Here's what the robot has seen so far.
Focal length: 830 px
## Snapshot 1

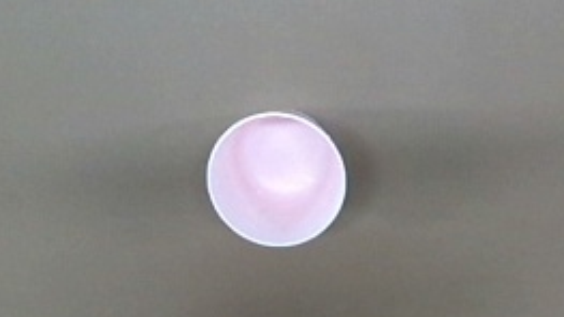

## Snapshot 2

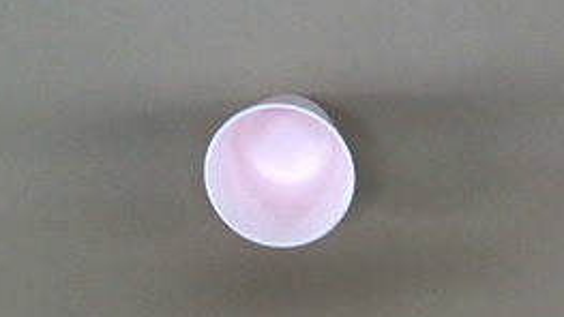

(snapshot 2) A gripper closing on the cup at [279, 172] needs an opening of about 8.3 cm.
